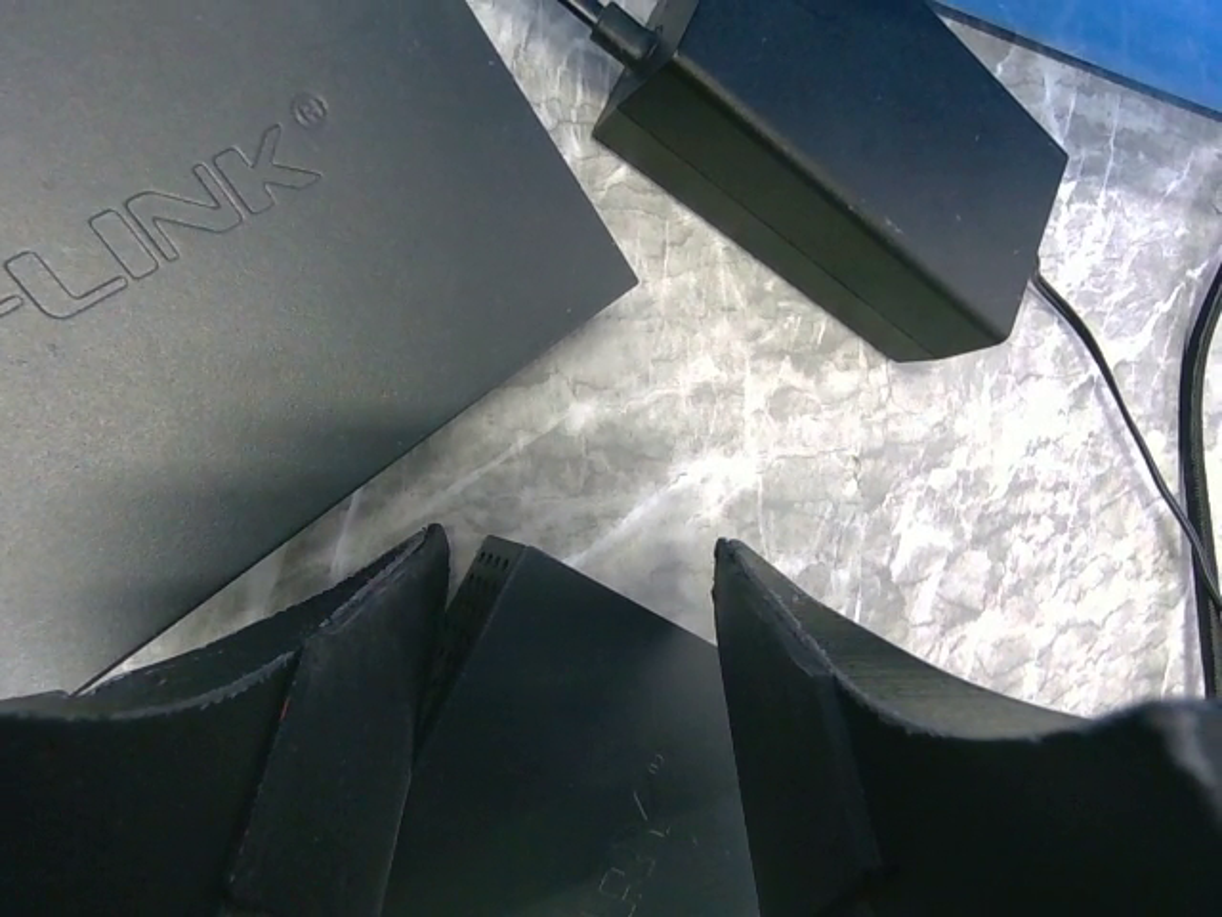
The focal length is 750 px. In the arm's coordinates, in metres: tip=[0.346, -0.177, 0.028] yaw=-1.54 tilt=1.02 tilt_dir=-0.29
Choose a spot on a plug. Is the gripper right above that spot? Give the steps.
Plug: pixel (833, 132)
Going straight down, the gripper lands at: (546, 547)
Error right in the image ≈ 0.046 m
Error up in the image ≈ 0.087 m
Image right, in the arm's axes = (cos(yaw), sin(yaw)) = (cos(-1.54), sin(-1.54)) = (0.031, -1.000)
Image up, in the arm's axes = (-sin(yaw), cos(yaw)) = (1.000, 0.031)
Move = error right · image right + error up · image up = 0.046 · (0.031, -1.000) + 0.087 · (1.000, 0.031) = (0.088, -0.043) m
Goal = tip + move = (0.346, -0.177) + (0.088, -0.043) = (0.434, -0.220) m
Distance to move = √(0.088² + (-0.043)²) = 0.098 m
Lined up (within 0.02 m)? 0.098 ≥ 0.02, so no
